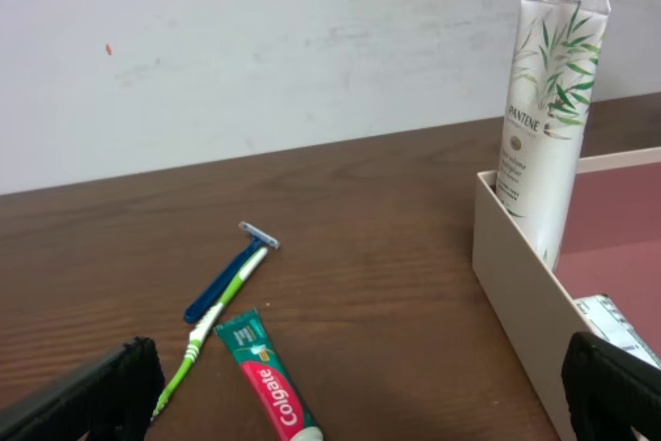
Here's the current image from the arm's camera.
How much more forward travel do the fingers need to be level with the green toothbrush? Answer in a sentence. For the fingertips to be even with the green toothbrush, the arm must advance 6.9in.
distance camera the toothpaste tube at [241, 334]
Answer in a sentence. The distance from the camera to the toothpaste tube at [241, 334] comes out to 12.3in.
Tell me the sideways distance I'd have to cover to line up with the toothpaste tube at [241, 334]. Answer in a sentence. To line the gripper up with the toothpaste tube at [241, 334], it needs to move 3.2in to the left.
